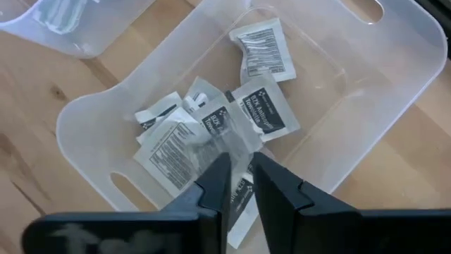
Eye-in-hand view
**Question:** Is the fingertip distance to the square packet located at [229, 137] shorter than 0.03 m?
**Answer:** No

